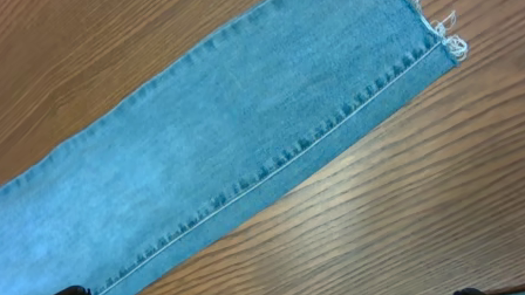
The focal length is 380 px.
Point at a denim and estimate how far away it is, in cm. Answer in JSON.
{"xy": [286, 86], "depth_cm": 33.4}
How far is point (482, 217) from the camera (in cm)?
29.1
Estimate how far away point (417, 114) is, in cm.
30.1
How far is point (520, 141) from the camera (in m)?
0.280
